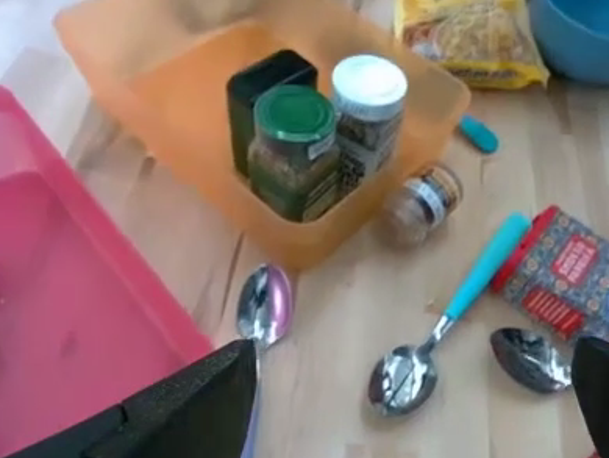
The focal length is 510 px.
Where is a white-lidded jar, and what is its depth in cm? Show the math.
Pixel: (367, 77)
Endpoints: (367, 56), (375, 173)
Span in the image = sqrt((375 - 367)**2 + (173 - 56)**2) = 117 px
Actual span ~ 7.0 cm
Depth = focal length * actual span / span in the image = 510 * 7.0 / 117 = 30.5 cm
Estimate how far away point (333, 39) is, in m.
0.429
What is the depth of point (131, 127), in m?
0.375
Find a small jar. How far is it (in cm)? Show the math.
Pixel: (294, 153)
Endpoints: (249, 153), (339, 153)
Span in the image = 339 - 249 = 90 px
Actual span ~ 5.2 cm
Depth = focal length * actual span / span in the image = 510 * 5.2 / 90 = 29.5 cm
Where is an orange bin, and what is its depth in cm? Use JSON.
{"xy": [158, 39], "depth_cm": 42.2}
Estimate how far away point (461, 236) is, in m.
0.385
